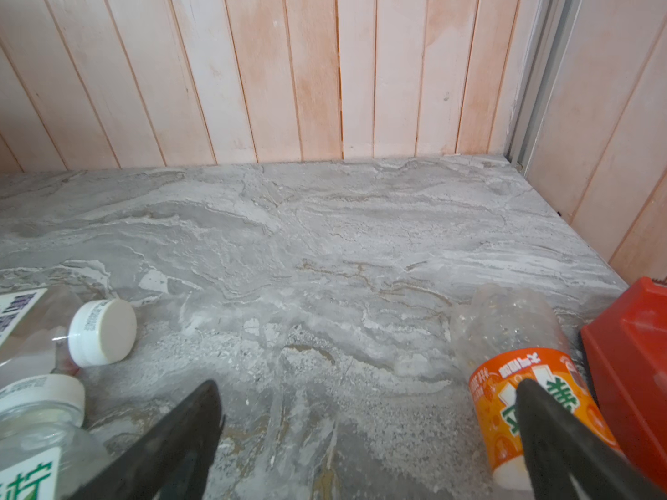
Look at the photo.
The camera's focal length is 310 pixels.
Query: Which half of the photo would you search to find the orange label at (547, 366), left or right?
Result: Right
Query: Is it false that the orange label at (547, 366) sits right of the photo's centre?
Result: No
